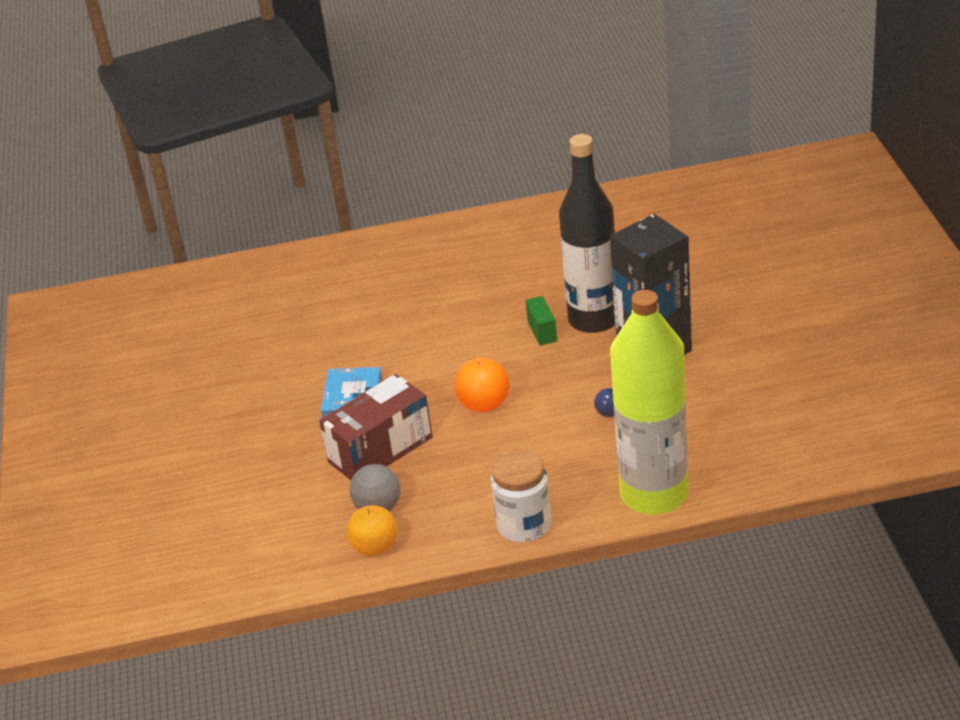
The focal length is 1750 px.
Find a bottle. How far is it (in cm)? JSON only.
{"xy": [650, 410], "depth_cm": 210.3}
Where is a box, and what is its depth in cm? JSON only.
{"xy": [376, 426], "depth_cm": 228.1}
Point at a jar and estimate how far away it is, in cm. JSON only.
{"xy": [521, 496], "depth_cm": 214.0}
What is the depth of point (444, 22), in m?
4.895
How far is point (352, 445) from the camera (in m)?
2.267
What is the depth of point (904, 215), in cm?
265.8
